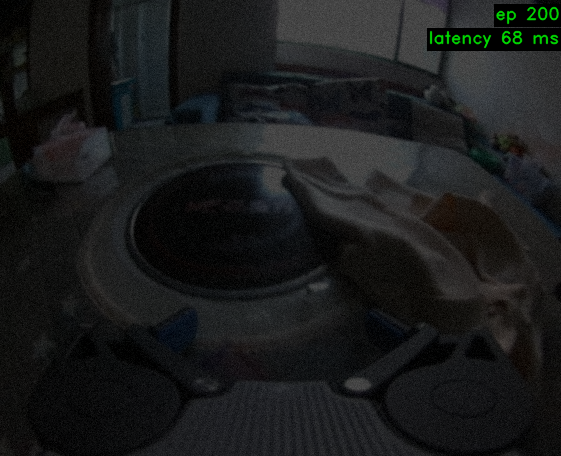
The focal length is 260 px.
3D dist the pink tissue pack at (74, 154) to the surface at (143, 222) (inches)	8
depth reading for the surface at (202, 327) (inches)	6
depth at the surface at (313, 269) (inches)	8
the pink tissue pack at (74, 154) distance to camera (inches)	11
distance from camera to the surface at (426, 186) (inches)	14
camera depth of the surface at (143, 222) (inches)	9
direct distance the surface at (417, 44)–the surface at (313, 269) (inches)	133
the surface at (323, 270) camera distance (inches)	8
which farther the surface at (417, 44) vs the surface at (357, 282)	surface at (417, 44)
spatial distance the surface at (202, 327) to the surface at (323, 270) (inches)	4
